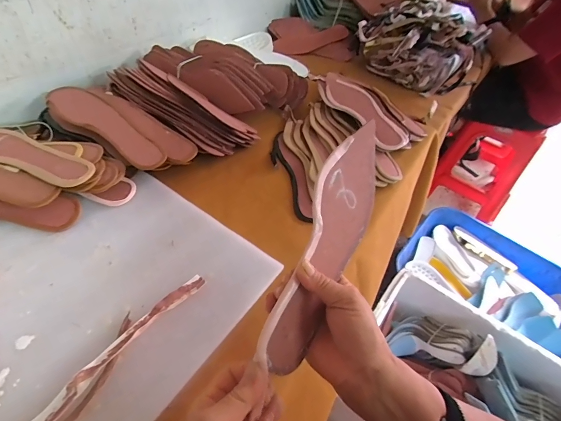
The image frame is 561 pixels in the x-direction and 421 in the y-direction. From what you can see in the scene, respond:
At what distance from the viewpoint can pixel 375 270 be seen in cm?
51.7

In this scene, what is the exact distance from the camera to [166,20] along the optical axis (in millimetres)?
690

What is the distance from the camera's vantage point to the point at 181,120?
21.47 inches

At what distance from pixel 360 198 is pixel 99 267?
12.90 inches

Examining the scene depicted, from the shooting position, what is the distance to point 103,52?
24.04 inches

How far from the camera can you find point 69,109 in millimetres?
508

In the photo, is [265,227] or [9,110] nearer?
[265,227]

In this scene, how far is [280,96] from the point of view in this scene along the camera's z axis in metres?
0.655

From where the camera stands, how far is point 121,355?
32.4cm

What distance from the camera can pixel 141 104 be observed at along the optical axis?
1.788 ft

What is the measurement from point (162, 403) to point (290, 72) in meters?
0.588

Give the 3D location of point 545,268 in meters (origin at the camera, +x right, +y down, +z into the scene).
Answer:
(0.963, 0.212, 1.141)

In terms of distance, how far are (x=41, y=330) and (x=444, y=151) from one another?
1.611 metres

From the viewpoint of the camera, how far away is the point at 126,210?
448 millimetres

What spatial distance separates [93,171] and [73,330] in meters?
0.209

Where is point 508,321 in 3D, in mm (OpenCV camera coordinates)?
(732, 355, 1007)

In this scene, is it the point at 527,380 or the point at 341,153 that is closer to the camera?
the point at 341,153

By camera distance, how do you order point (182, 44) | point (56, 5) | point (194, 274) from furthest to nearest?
point (182, 44) > point (56, 5) > point (194, 274)

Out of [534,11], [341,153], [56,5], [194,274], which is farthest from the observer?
[534,11]

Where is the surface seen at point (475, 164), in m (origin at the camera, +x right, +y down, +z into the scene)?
(1.057, -0.251, 1.700)

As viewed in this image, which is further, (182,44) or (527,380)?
(527,380)

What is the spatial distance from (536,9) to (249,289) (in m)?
1.538

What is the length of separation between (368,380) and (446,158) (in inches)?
57.36
